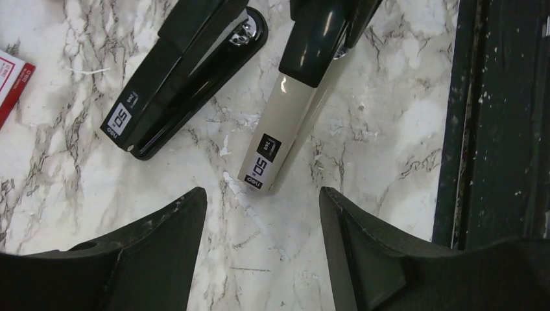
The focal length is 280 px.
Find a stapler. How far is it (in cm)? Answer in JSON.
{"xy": [213, 32], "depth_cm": 18.6}
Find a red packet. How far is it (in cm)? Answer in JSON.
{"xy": [16, 69], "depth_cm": 23.3}
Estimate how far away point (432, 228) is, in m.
0.221
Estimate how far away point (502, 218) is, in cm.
22.0
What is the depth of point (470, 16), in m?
0.236
